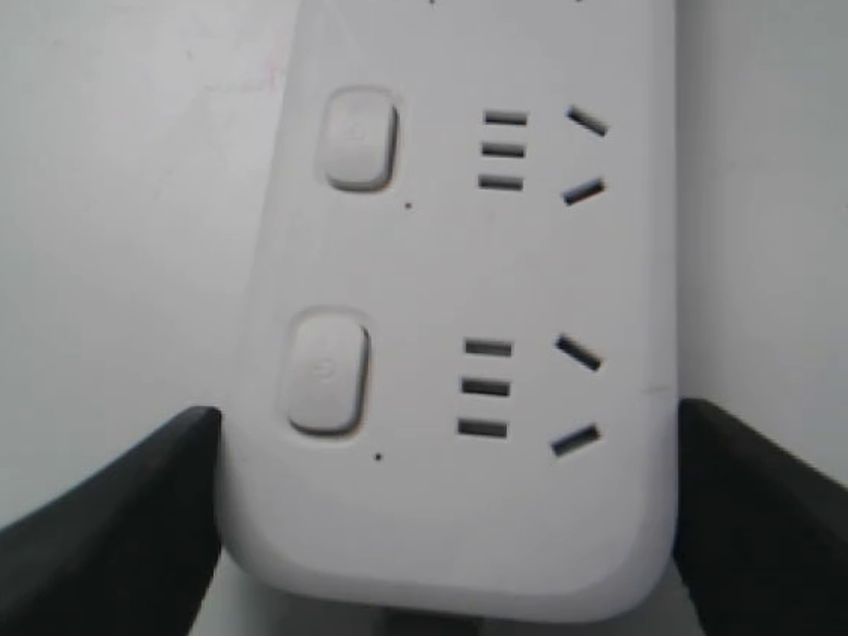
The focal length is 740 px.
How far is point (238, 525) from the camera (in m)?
0.100
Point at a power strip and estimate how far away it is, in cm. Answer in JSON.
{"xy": [450, 421], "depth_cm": 10.2}
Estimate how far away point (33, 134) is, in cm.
15.9
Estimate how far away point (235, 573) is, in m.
0.130
